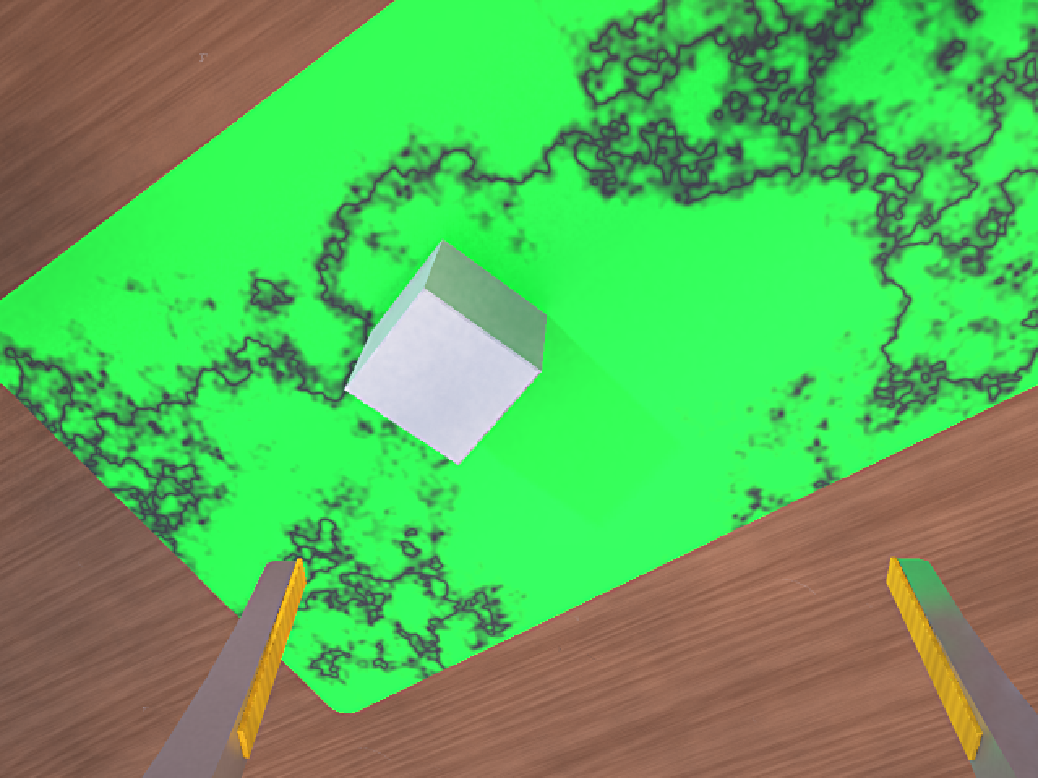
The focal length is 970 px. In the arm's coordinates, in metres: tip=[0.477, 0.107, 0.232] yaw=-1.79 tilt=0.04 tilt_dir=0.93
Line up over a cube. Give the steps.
Cube: at (451, 354)
Spot straight below the gripper: (589, 171)
Error right in the image ≈ -0.050 m
Error up in the image ≈ -0.052 m
Image right, in the arm's axes = (cos(yaw), sin(yaw)) = (cos(-1.79), sin(-1.79)) = (-0.217, -0.976)
Image up, in the arm's axes = (-sin(yaw), cos(yaw)) = (0.976, -0.217)
Move = error right · image right + error up · image up = -0.050 · (-0.217, -0.976) + (-0.052) · (0.976, -0.217) = (-0.040, 0.060) m
Target = tip + move = (0.477, 0.107) + (-0.040, 0.060) = (0.437, 0.167) m
Distance to move = √((-0.040)² + 0.060²) = 0.072 m
Lined up already (within 0.02 m)? 0.072 ≥ 0.02, so no
